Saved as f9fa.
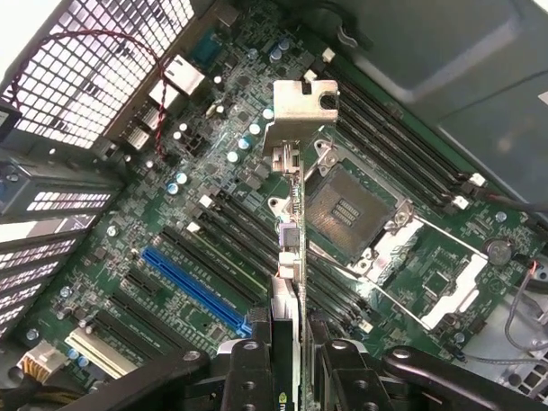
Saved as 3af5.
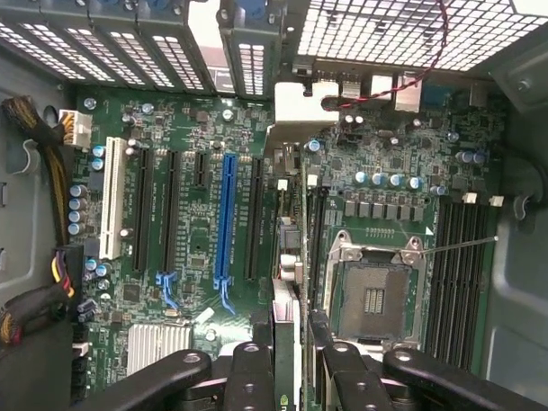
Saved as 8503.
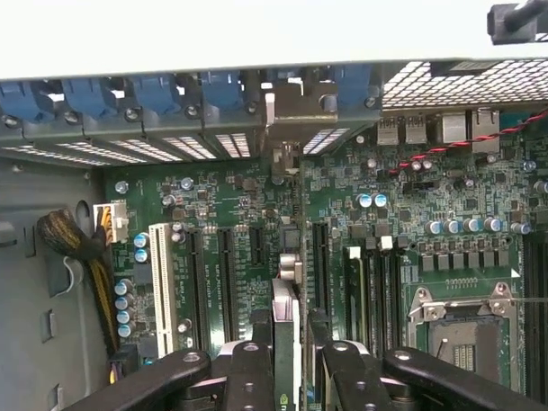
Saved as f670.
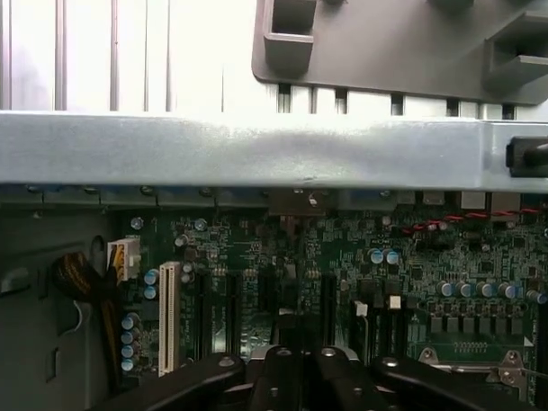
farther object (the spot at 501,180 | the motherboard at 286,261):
the motherboard at 286,261
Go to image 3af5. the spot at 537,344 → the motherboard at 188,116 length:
0.285 m
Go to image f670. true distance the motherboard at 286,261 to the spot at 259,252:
0.019 m
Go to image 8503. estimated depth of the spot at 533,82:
0.163 m
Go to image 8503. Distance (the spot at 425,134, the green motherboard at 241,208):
0.125 m
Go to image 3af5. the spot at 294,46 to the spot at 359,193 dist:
0.114 m
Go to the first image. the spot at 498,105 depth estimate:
0.200 m
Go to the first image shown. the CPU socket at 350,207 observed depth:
0.270 m
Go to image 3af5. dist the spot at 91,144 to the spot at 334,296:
0.212 m
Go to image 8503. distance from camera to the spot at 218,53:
0.080 m
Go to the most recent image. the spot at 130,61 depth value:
0.248 m
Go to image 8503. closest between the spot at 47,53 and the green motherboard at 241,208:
the spot at 47,53
